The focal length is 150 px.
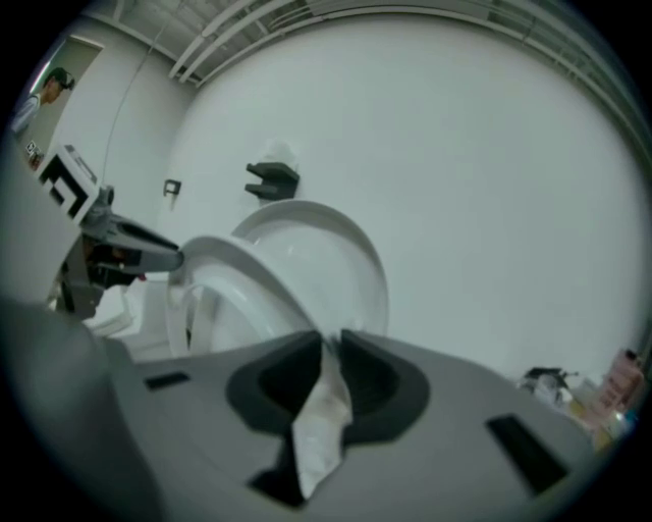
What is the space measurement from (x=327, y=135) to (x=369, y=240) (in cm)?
44.9

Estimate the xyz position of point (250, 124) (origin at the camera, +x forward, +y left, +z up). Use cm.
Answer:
(56.6, 39.9, 65.2)

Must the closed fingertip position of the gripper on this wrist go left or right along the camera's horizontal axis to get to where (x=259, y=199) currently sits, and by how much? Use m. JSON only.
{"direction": "left", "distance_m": 0.264}

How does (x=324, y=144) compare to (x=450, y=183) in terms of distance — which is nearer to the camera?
(x=450, y=183)

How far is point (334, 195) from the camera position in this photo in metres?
0.431

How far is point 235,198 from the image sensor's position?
57.8 cm

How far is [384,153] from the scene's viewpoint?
1.240ft

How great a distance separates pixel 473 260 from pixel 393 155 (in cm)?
35.6

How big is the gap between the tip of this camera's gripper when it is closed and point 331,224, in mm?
179

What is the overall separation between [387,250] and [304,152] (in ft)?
1.397

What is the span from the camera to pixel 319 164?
445 mm

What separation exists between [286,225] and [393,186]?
0.987 feet

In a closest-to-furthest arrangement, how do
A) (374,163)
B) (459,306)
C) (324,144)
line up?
(459,306)
(374,163)
(324,144)

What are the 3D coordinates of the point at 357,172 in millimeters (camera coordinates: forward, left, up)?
(406, -77, 241)

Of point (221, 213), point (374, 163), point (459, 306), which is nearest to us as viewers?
point (459, 306)

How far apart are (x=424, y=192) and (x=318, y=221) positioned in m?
0.301

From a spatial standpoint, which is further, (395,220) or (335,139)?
(335,139)

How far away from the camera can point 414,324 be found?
1.180 feet

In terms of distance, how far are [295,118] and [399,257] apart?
2.100 ft

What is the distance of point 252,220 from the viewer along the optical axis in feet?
0.894

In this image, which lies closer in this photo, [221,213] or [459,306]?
[459,306]

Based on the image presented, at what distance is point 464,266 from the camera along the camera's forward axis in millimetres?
316

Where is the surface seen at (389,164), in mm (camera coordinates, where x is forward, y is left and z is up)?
(375, -165, 256)

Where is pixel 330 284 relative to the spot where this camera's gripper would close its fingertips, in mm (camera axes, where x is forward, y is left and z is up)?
(141, -7, 6)

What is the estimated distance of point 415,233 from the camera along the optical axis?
36.0cm

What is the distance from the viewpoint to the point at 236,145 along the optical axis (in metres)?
0.592

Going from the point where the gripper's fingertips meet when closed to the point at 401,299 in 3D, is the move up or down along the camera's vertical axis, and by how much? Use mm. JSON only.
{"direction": "down", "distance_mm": 60}
